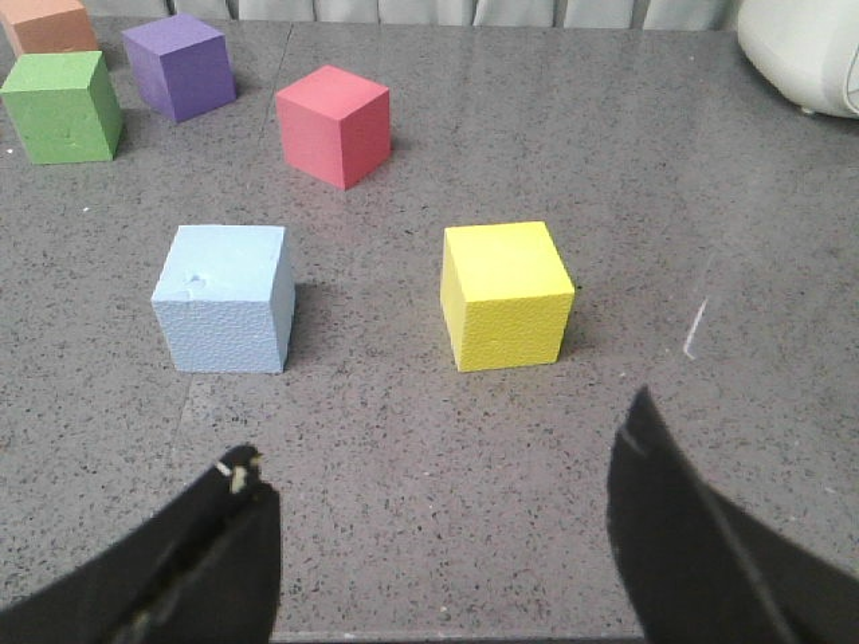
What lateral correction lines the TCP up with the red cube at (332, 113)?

Left 7.2 centimetres.

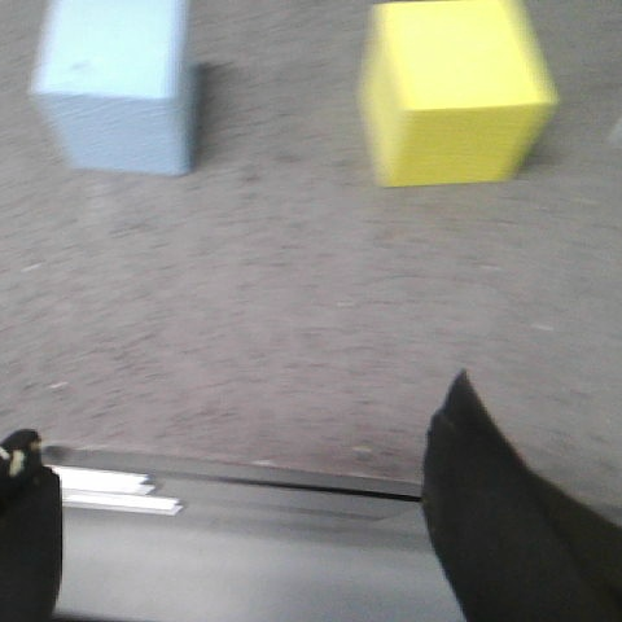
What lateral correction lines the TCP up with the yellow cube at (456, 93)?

Right 9.3 centimetres.

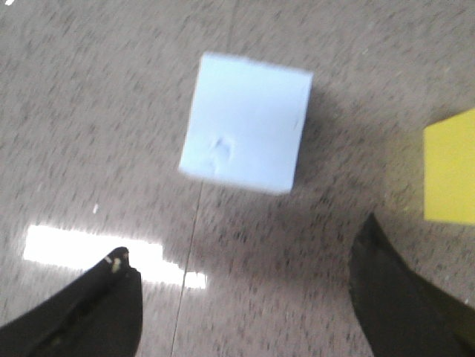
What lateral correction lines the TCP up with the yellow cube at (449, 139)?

Right 12.6 centimetres.

